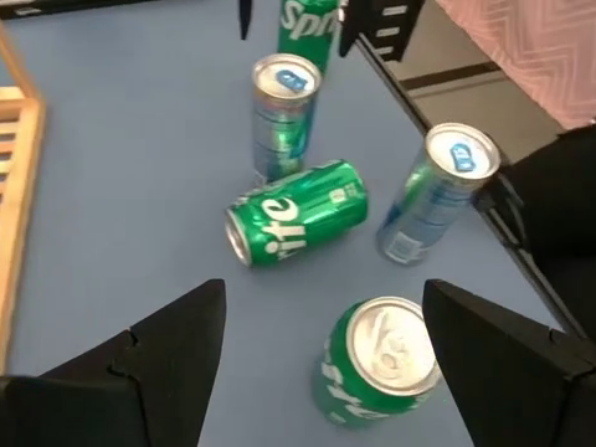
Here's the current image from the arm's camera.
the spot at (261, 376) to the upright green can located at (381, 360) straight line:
13.9 cm
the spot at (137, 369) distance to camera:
5.9 cm
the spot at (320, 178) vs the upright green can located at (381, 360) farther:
the spot at (320, 178)
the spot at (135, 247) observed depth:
36.9 cm
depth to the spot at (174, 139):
44.6 cm
